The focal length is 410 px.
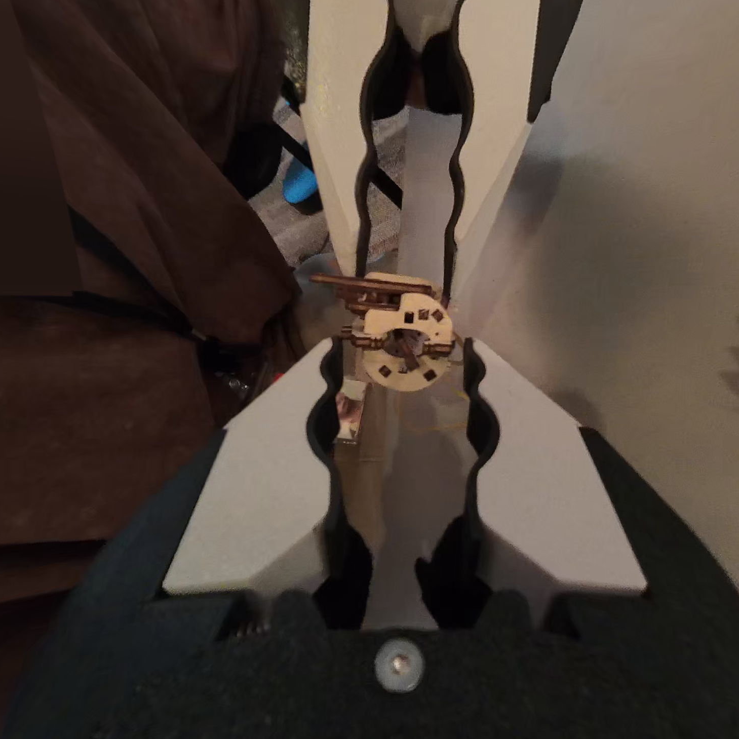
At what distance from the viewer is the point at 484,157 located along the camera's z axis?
13.9 cm

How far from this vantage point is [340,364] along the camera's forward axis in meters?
0.13

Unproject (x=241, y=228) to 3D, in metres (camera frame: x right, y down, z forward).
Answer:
(-0.102, -0.114, 0.349)

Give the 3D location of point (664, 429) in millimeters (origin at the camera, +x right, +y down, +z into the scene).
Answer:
(118, 24, 151)

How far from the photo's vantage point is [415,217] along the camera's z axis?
0.29m

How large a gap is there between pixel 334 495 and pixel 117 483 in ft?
0.69

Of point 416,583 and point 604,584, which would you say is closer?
point 604,584

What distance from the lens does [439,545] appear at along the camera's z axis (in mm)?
201

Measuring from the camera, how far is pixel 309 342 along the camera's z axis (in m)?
0.39

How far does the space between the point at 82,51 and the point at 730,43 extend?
13.28 inches

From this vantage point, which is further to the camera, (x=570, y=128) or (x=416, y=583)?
(x=570, y=128)

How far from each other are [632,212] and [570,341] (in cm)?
6.8

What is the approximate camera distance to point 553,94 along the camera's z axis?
24.3cm

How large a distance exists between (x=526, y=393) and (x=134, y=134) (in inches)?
12.10

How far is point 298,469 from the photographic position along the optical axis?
83 millimetres

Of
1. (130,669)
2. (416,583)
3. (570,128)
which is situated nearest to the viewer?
(130,669)

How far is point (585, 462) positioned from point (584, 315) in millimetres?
132

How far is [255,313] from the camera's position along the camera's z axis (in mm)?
373

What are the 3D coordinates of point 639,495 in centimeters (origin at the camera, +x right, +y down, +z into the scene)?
(5.1, 2.4, 7.1)

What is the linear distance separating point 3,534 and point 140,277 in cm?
15.7

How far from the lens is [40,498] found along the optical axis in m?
0.21

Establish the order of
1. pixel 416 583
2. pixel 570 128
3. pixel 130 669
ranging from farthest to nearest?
1. pixel 570 128
2. pixel 416 583
3. pixel 130 669
